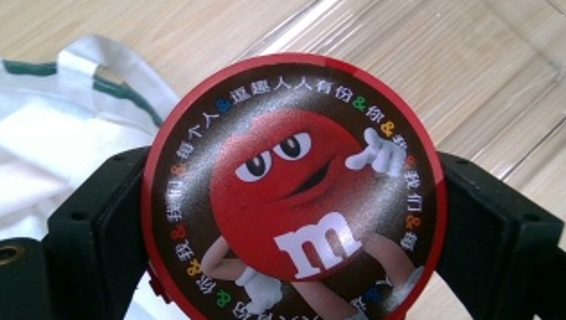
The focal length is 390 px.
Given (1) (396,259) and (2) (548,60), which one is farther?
(2) (548,60)

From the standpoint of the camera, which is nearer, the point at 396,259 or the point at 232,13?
the point at 396,259

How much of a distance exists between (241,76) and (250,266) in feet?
0.12

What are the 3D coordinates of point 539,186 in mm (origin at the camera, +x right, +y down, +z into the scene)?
(201, 21, 315)

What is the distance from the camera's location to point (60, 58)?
8.98 inches

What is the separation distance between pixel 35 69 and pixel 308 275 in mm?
231

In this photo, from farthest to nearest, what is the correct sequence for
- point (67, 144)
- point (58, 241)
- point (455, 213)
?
1. point (67, 144)
2. point (455, 213)
3. point (58, 241)

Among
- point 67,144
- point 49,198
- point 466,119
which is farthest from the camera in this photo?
point 466,119

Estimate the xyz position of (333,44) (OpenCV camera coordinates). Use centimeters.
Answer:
(4.1, -9.6, 33.1)

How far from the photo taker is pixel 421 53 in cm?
33.4

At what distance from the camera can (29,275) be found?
58mm

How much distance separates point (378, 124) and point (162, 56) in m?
0.28

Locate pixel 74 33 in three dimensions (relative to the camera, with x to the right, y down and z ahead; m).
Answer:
(-0.176, -0.107, 0.321)

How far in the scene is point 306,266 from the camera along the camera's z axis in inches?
2.90

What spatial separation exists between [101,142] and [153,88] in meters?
0.08

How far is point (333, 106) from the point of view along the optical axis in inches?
3.02

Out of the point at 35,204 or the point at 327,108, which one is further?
the point at 35,204

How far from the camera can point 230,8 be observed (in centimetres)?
33.4

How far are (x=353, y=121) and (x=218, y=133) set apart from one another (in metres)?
0.03

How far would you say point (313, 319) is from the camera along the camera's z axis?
73 millimetres

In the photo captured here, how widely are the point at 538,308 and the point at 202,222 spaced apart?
0.213 ft

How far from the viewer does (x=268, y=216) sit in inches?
2.92

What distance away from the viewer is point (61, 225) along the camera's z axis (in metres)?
0.06
